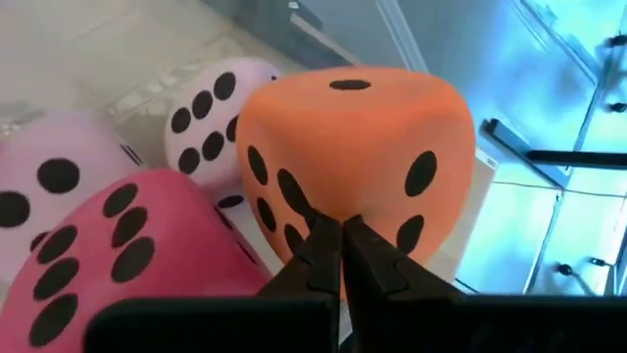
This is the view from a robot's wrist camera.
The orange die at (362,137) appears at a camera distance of 104 millimeters.
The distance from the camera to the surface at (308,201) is 115 millimeters.
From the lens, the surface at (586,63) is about 1886 millimeters away.
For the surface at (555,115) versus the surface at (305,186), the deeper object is the surface at (555,115).
